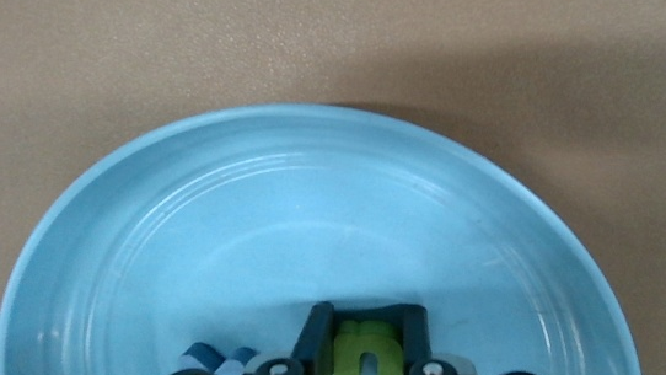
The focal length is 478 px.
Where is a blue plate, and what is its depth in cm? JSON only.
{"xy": [516, 228], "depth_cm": 13.8}
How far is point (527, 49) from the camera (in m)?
0.14
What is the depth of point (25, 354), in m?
0.15
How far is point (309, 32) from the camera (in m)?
0.15
